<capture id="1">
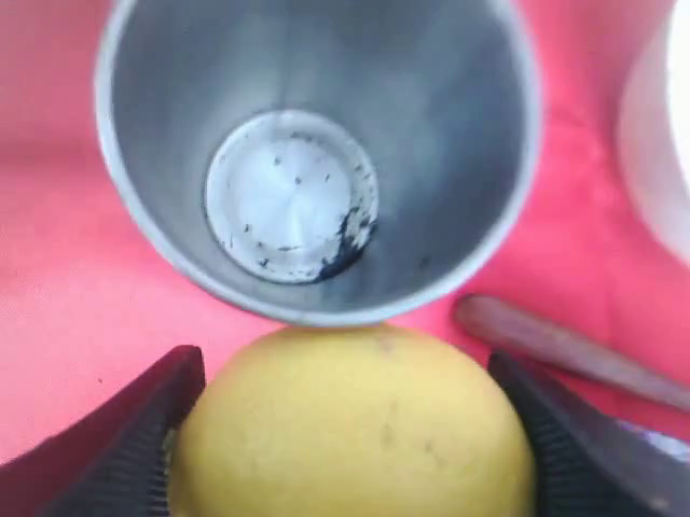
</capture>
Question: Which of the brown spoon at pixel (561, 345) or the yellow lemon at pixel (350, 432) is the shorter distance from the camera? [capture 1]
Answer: The yellow lemon.

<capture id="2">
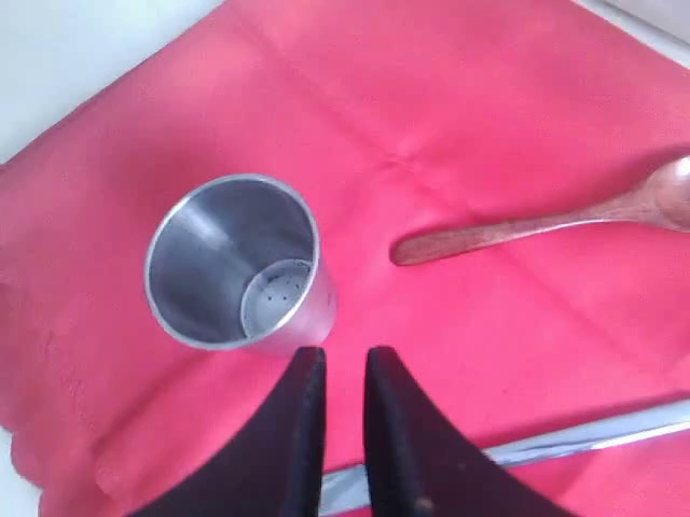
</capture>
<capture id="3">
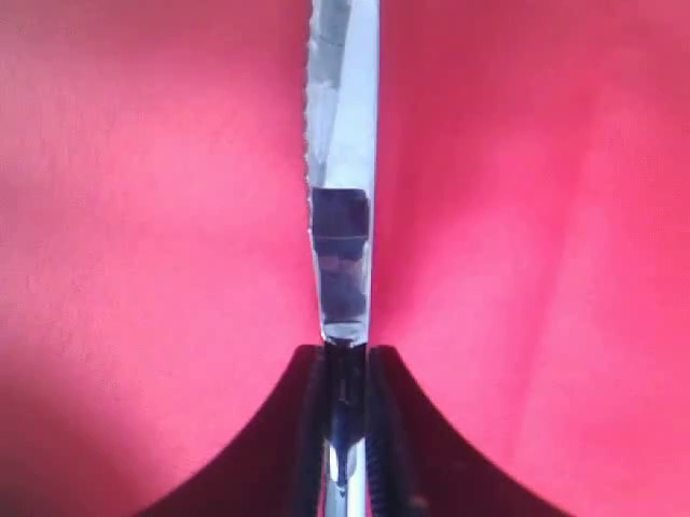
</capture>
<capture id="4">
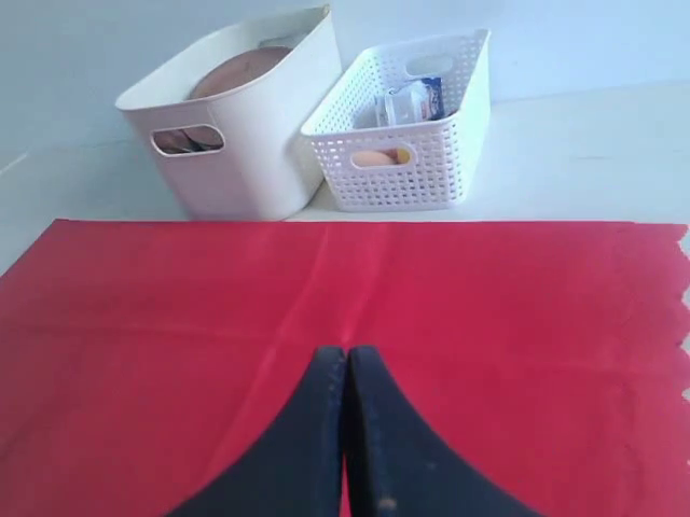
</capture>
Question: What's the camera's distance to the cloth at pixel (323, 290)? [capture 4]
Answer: 0.42m.

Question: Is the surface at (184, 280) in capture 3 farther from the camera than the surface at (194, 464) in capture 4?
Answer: No.

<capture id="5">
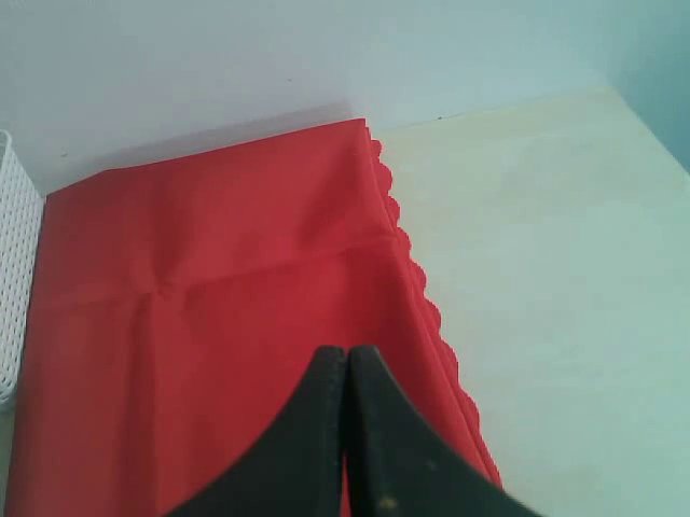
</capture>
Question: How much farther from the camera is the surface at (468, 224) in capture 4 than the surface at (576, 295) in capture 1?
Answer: 0.25m.

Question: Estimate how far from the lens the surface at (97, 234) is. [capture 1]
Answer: 0.16m.

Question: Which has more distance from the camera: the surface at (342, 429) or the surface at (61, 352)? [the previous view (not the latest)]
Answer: The surface at (61, 352).

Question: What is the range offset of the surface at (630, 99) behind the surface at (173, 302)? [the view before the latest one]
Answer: 0.10m.

